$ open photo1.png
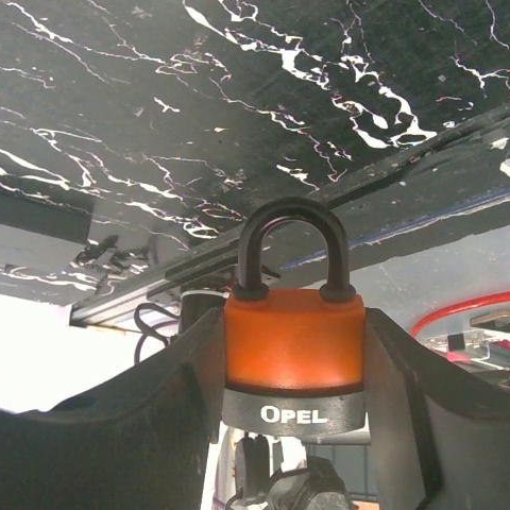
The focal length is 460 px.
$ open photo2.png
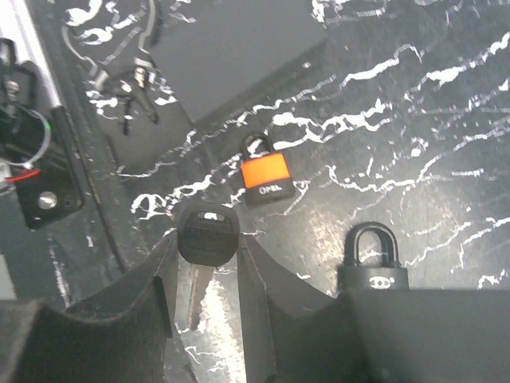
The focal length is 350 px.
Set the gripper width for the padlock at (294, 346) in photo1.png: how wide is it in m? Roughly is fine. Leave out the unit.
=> 0.04
